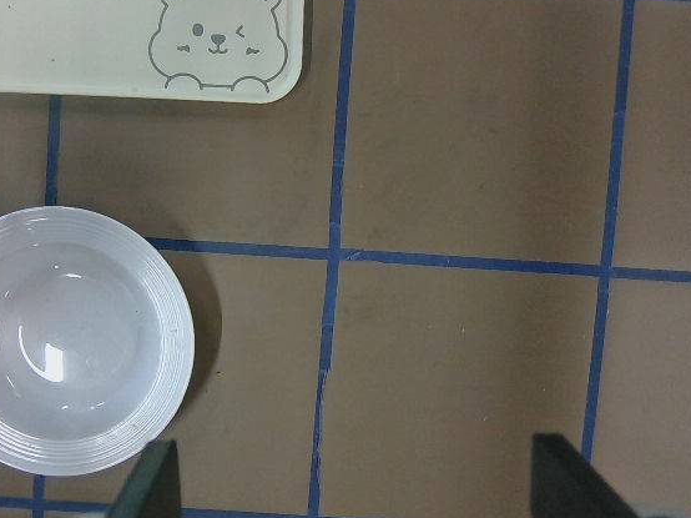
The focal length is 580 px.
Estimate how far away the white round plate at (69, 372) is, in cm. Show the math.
Physical span ≈ 22.3 cm
Edges: (59, 475), (66, 208)
Span in pixels = √((66 - 59)² + (475 - 208)²) = 267 px
Depth = focal length × physical span / span in pixels = 580 × 22.3 / 267 = 48.4 cm
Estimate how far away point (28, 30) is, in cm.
48.5
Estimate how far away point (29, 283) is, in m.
0.489
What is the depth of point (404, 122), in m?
0.495
